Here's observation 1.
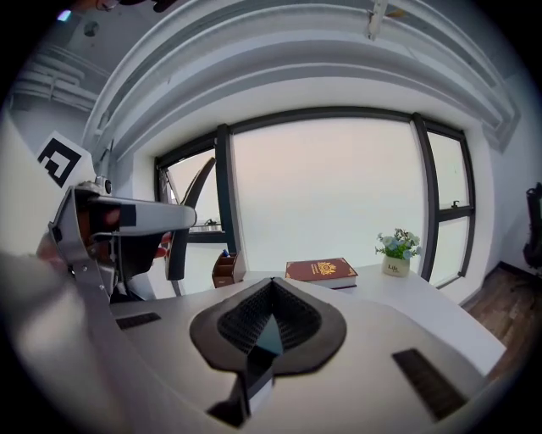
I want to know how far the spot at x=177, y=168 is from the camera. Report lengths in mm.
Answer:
Approx. 1118 mm.
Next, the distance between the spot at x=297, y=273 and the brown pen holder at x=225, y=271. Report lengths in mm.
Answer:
Approx. 302 mm.
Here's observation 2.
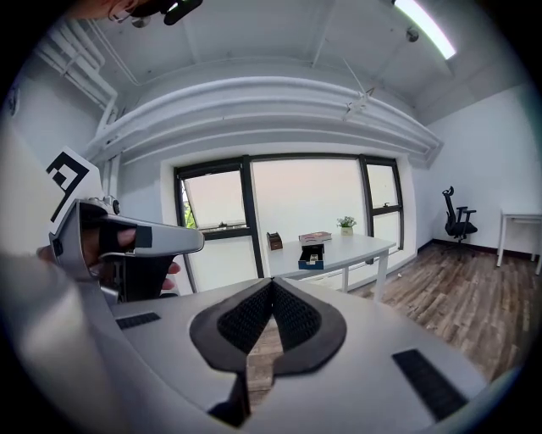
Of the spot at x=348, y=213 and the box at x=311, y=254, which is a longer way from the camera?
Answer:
The spot at x=348, y=213.
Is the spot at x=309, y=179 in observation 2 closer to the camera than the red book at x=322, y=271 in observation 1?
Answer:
No.
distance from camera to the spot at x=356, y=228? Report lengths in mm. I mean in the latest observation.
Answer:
Approx. 1665 mm.
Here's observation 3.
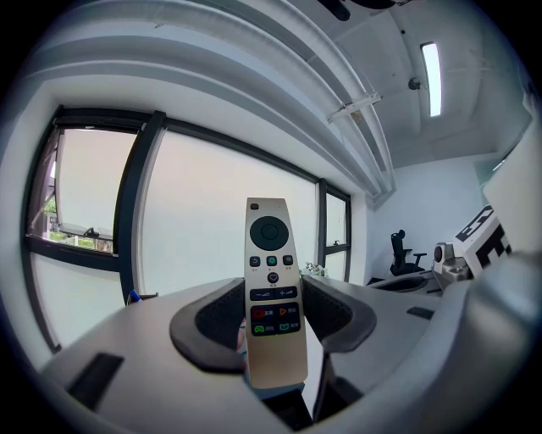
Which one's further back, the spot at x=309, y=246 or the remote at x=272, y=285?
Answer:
The spot at x=309, y=246.
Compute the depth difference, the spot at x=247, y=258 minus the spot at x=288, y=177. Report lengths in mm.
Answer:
Approx. -1128 mm.
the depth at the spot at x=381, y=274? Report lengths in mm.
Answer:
Approx. 2051 mm.
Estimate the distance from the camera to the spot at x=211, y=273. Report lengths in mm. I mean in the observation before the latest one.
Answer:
Approx. 1479 mm.
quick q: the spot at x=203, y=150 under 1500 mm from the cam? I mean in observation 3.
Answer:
Yes.
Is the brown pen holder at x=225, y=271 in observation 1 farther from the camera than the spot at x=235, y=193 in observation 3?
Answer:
No.
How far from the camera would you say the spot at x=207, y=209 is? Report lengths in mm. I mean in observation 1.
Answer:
Approx. 1113 mm.
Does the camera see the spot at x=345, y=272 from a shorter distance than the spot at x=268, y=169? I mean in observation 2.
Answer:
Yes.
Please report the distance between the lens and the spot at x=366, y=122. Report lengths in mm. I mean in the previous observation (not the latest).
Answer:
Approx. 1067 mm.
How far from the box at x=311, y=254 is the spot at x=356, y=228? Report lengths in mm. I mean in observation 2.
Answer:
Approx. 1343 mm.
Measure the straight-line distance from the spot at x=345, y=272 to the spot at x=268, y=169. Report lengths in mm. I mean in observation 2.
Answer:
Approx. 1503 mm.
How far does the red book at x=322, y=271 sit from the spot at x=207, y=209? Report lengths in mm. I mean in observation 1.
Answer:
Approx. 1065 mm.
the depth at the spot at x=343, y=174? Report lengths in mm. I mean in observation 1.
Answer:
Approx. 801 mm.
